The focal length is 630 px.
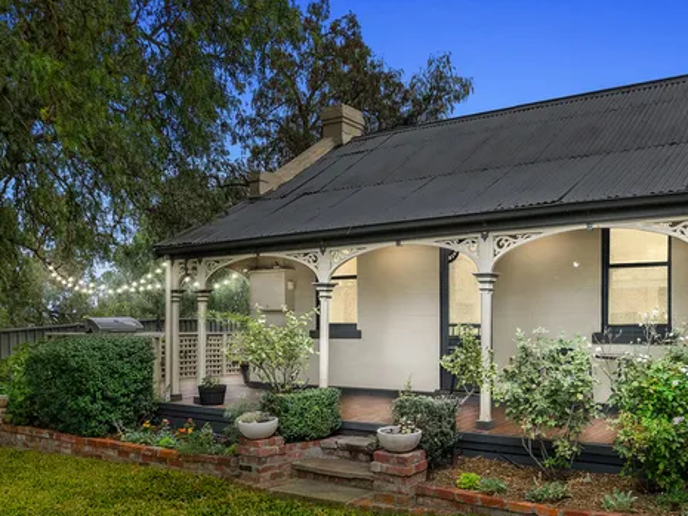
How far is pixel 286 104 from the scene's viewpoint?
76.9 feet

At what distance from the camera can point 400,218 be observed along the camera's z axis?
8.21 metres

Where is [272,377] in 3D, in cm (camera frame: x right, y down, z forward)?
(-87, 153, 813)

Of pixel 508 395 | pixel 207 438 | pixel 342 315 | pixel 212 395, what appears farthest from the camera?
pixel 342 315

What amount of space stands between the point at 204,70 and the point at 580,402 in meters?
7.44

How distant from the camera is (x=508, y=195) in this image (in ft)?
25.6

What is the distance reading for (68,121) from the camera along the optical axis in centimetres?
834

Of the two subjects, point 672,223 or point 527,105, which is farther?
point 527,105

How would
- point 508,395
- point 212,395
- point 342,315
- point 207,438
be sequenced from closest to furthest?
point 508,395
point 207,438
point 212,395
point 342,315

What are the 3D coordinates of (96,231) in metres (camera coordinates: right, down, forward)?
(-3.85, -0.38, 10.89)

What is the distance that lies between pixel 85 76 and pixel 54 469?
4696 mm

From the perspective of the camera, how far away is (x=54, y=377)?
8625 millimetres

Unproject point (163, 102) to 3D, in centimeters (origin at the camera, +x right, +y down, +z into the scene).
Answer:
(-265, -230, 1037)

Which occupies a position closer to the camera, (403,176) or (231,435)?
(231,435)

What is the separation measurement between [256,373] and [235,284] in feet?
58.1

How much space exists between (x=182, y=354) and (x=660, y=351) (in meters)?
7.17

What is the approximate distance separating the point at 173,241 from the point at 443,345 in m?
4.46

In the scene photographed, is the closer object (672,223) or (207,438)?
(672,223)

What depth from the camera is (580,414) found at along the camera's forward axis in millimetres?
5437

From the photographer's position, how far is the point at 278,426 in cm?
712

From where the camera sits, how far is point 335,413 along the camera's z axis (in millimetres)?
7510

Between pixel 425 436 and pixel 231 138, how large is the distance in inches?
429

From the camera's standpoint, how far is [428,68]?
23645mm
